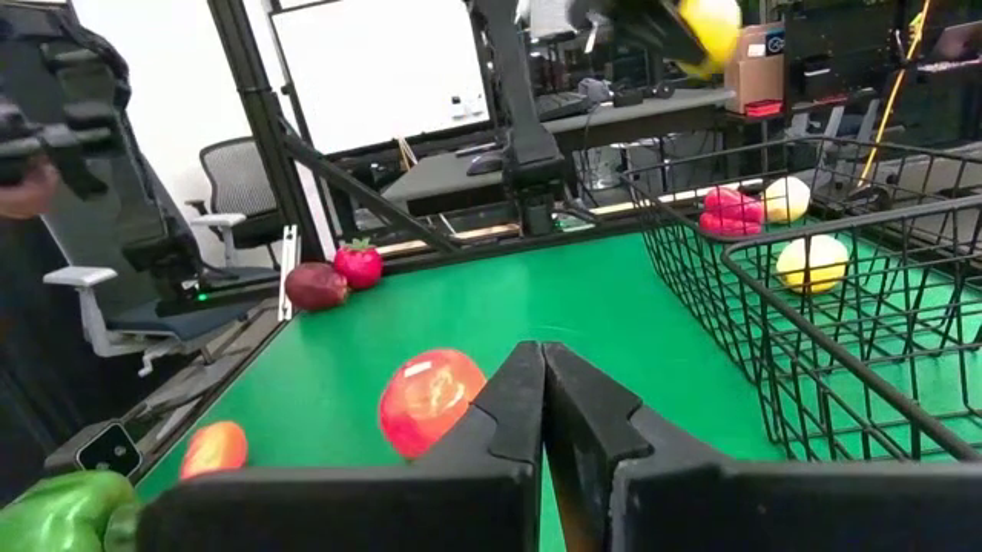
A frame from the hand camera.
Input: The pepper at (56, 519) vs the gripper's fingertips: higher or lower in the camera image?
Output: The pepper at (56, 519) is lower in the camera image.
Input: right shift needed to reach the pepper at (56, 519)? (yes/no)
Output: No
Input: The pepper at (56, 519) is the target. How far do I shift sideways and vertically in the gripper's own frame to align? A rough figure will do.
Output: To line the gripper up with the pepper at (56, 519) in its own frame, it should move 25 centimeters left and 16 centimeters down.
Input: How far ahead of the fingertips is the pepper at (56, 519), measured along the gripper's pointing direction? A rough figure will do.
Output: Along the gripper's pointing direction, the pepper at (56, 519) lies ahead of the fingertips by 11 centimeters.
